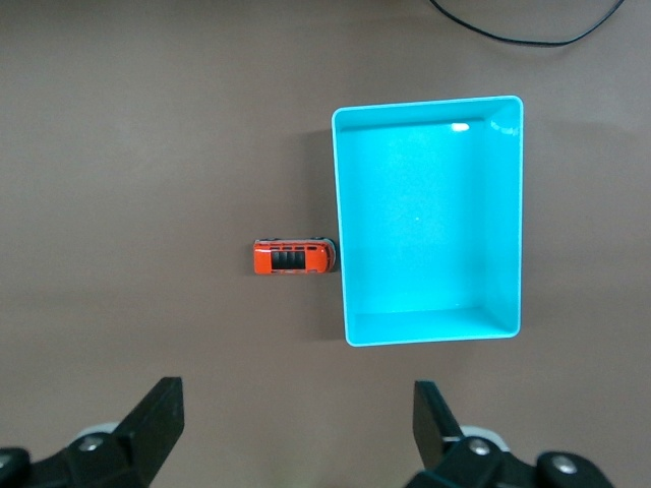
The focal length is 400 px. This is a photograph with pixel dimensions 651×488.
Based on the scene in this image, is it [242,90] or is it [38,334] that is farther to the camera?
[38,334]

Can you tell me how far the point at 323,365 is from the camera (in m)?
0.661

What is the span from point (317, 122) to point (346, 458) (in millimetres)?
571

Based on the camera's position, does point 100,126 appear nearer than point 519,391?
Yes

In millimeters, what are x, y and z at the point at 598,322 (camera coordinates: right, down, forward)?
(442, 126, 637)

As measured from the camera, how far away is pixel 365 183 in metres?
0.610

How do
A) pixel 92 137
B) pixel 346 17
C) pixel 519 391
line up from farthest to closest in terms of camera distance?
pixel 519 391
pixel 92 137
pixel 346 17

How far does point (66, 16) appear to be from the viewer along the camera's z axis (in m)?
0.579

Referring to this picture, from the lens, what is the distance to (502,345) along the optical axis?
0.647 metres

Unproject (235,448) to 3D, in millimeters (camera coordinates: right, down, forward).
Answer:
(-163, 360, 691)

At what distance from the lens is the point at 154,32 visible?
58.0 cm

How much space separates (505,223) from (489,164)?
0.324 feet

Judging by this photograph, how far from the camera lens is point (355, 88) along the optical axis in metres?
0.587

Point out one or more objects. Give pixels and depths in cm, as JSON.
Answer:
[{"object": "small orange-roofed toy bus", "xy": [293, 257], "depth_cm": 57.6}, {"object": "light cyan-blue rectangular plastic box", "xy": [505, 219], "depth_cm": 53.6}]

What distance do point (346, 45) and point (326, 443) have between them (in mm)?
652

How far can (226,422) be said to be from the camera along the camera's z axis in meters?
0.683

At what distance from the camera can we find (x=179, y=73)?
58.9cm

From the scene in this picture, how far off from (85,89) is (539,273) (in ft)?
2.506
